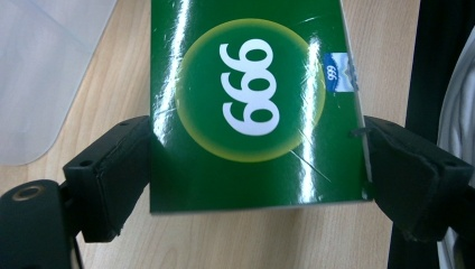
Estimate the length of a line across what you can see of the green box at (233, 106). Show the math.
Real span: about 7.3 cm
Edge pixels: (151, 106), (359, 106)
Apparent span = 359 - 151 = 208 px
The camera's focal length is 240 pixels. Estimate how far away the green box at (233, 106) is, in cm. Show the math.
Depth = focal length * real span / apparent span = 240 * 7.3 / 208 = 8.4 cm
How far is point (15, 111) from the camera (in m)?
0.17
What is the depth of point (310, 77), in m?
0.09
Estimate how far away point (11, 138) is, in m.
0.17
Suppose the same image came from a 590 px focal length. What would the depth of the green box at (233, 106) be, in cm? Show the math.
Depth = focal length * real span / apparent span = 590 * 7.3 / 208 = 20.7 cm
